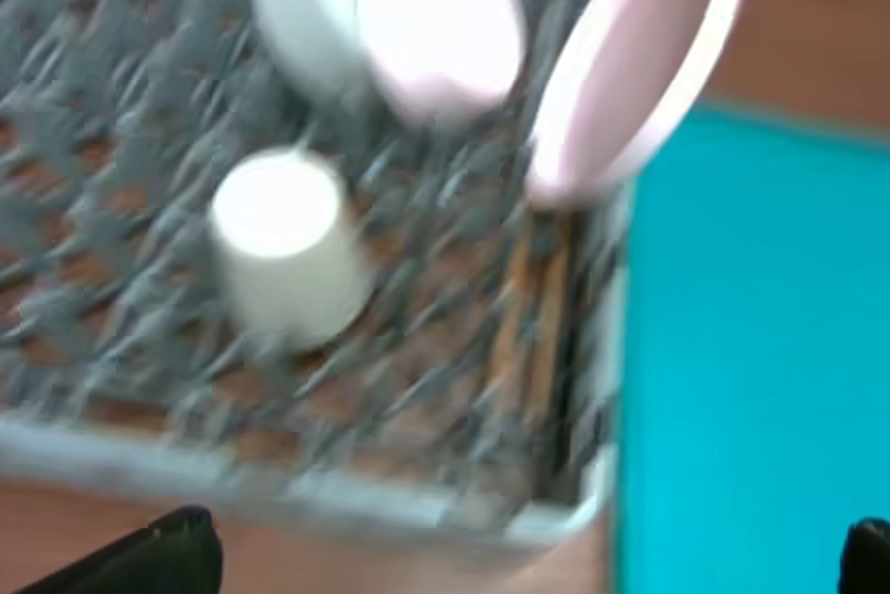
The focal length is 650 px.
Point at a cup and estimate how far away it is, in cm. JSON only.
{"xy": [285, 263], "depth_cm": 30.1}
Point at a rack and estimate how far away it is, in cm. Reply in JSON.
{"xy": [15, 213], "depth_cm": 38.2}
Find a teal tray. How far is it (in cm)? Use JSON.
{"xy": [791, 393], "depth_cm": 45.4}
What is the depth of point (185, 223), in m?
0.397
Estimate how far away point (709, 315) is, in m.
0.465
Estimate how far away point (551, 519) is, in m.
0.287
